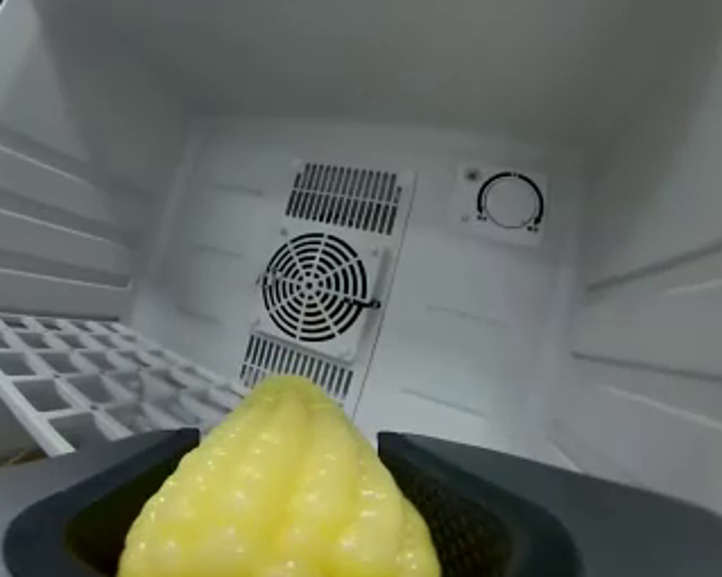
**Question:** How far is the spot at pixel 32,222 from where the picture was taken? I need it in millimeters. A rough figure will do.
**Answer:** ~171 mm

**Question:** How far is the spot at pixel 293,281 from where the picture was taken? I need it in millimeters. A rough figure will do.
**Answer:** ~258 mm

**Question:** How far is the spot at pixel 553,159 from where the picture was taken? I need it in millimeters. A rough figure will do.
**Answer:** ~225 mm

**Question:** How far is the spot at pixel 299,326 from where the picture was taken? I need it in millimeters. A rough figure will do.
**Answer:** ~253 mm

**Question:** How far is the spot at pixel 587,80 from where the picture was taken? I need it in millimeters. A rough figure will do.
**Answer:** ~150 mm

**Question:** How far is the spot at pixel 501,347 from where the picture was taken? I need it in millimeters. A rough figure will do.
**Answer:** ~227 mm

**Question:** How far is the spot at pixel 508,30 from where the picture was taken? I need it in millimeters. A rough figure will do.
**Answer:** ~137 mm

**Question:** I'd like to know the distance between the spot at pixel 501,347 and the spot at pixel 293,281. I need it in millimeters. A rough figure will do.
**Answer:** ~155 mm

